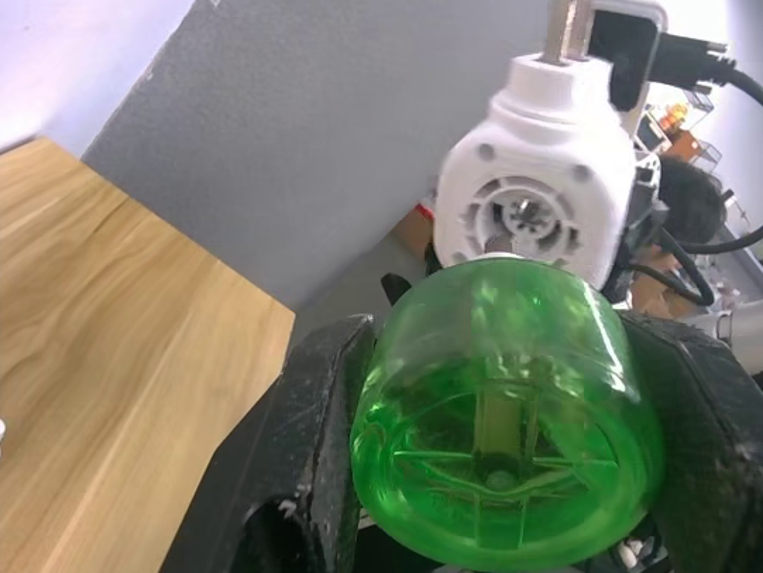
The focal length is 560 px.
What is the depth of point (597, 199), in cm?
13.8
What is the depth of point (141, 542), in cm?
30.9
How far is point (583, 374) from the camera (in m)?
0.072
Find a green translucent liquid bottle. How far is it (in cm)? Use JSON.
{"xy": [507, 436], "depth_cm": 7.6}
